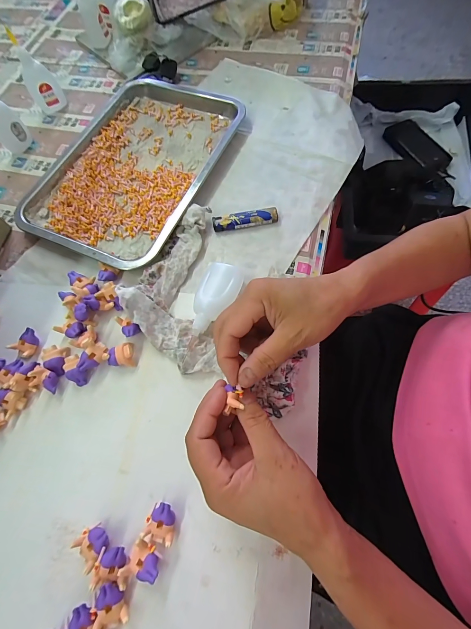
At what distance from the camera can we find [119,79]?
50.3 centimetres

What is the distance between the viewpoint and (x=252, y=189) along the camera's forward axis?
0.394 metres

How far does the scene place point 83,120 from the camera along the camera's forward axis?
1.547ft

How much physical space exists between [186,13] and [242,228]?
46.5 cm

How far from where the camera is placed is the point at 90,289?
1.082ft

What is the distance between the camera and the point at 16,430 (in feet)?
0.953

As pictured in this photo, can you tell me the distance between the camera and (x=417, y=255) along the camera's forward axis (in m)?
0.287

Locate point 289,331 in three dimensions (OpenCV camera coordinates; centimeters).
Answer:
(4.2, 1.4, 23.0)

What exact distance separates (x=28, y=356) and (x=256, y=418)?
252 mm

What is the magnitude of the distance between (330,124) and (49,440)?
521mm

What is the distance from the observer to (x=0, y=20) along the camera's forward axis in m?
0.586

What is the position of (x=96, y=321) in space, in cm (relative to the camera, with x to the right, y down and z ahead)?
(-15.6, 0.8, 33.1)

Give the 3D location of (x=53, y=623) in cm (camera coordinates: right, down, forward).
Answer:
(-14.3, 24.2, 23.1)

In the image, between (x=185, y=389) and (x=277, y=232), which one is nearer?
(x=185, y=389)

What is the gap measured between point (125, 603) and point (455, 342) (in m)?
0.376

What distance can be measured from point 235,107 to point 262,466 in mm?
469

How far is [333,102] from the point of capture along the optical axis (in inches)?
17.27

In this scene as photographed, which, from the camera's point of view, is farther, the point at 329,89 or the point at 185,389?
the point at 329,89

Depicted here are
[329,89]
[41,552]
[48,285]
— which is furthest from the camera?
[329,89]

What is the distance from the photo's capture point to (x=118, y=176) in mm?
411

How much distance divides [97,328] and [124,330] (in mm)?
40

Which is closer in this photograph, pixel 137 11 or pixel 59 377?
pixel 59 377

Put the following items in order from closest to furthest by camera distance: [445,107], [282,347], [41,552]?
1. [282,347]
2. [41,552]
3. [445,107]
